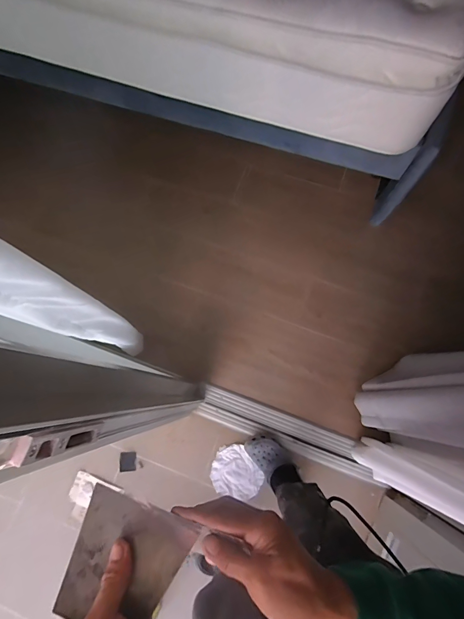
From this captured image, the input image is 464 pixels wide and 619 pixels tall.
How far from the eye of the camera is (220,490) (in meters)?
1.22

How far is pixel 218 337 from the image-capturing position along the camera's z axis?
4.268 feet

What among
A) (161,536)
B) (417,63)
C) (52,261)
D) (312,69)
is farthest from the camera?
(52,261)

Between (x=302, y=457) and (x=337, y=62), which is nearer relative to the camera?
(x=337, y=62)

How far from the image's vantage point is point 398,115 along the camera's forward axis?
86.3 cm

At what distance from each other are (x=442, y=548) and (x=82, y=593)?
875mm

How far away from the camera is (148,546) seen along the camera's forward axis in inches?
12.74

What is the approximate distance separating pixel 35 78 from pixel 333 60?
1070mm

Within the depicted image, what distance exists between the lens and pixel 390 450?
0.96 meters

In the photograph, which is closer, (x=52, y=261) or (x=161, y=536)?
(x=161, y=536)

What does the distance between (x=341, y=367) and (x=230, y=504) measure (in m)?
1.00

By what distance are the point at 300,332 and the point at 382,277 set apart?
371mm

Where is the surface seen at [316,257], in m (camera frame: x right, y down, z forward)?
(0.339, -0.209, 1.402)

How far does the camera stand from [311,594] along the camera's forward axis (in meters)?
0.28

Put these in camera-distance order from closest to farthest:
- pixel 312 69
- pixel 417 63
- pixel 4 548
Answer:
pixel 417 63 → pixel 312 69 → pixel 4 548

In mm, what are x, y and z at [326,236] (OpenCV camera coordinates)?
(383, -295, 1427)

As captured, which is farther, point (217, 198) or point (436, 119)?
point (217, 198)

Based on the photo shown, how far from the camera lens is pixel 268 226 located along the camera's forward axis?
1482 mm

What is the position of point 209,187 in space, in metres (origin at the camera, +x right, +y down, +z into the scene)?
(-0.094, -0.522, 1.500)

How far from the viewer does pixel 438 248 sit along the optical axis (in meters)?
1.25

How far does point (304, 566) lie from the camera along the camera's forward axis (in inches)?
11.34

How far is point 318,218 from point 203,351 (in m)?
0.73

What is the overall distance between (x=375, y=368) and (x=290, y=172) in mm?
870
